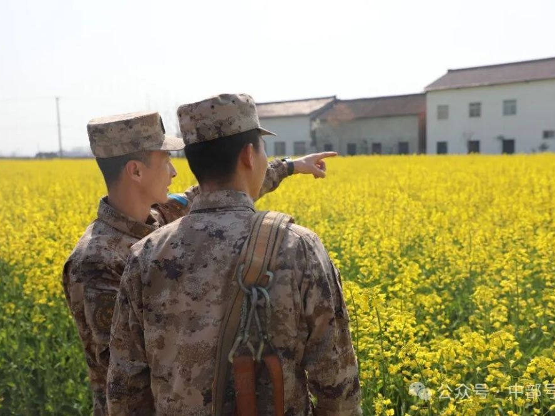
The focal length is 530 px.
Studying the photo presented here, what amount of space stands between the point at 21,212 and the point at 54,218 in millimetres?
1065

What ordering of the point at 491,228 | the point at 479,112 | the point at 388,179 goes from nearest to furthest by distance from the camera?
the point at 491,228 → the point at 388,179 → the point at 479,112

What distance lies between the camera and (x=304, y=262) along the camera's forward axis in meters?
1.39

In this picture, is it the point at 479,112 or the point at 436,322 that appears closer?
the point at 436,322

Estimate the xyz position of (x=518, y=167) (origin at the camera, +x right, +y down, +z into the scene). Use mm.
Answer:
(6478, -1091, 14257)

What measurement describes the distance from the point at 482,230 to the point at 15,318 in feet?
14.0

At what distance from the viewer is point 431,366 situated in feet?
9.32

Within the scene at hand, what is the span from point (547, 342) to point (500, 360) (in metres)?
0.79

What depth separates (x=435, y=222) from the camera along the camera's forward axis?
5.93 meters

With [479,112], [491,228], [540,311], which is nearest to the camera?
[540,311]

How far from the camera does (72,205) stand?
933 cm

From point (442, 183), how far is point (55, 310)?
8.58 meters

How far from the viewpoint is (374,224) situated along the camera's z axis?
5758 millimetres

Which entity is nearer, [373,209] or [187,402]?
[187,402]

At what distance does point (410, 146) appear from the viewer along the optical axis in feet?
131

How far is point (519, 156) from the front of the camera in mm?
20149

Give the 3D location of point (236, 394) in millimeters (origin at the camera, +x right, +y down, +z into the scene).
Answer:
(-102, 468, 1337)

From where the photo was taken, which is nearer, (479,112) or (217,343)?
(217,343)

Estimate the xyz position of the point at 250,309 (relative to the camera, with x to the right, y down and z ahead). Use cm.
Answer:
(-7, 26, 136)

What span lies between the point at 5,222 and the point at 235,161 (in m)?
5.98

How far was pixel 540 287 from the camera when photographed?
4044 mm

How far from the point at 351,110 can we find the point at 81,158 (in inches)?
861

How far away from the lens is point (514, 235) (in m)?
4.67
